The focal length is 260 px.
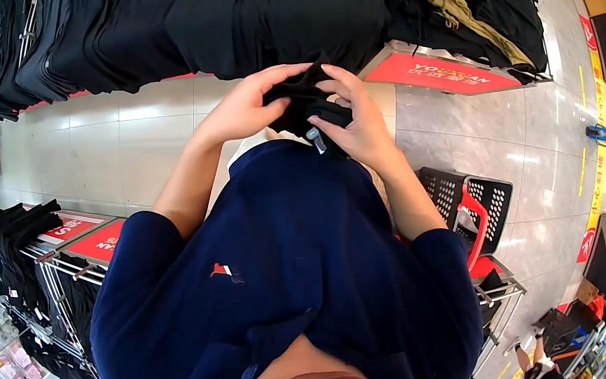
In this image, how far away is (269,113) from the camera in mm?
309

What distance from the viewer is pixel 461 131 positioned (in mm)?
1391

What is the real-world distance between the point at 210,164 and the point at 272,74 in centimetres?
15.1

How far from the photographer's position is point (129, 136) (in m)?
1.40

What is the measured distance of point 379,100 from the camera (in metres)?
1.35

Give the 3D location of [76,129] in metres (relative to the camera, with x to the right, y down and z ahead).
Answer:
(-1.658, -0.444, 1.342)

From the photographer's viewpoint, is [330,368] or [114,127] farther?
[114,127]

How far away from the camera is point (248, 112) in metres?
0.30

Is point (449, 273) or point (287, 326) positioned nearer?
point (287, 326)

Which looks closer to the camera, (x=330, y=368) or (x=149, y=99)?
(x=330, y=368)

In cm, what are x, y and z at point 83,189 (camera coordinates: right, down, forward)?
(-165.2, 2.0, 144.8)

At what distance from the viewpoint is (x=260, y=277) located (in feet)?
0.81

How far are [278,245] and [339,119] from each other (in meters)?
0.17

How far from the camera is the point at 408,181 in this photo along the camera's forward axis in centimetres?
34.8

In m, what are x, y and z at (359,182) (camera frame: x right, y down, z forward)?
(0.098, -0.012, 0.447)

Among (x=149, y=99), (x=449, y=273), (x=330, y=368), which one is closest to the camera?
(x=330, y=368)

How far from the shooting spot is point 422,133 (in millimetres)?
1415

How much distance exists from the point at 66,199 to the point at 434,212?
236.8cm

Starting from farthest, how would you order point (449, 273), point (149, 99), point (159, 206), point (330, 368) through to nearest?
point (149, 99), point (159, 206), point (449, 273), point (330, 368)

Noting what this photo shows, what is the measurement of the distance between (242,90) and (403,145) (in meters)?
1.33

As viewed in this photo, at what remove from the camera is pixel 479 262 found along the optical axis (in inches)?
37.27

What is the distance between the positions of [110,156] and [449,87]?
7.376ft

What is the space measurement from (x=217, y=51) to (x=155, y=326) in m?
0.70
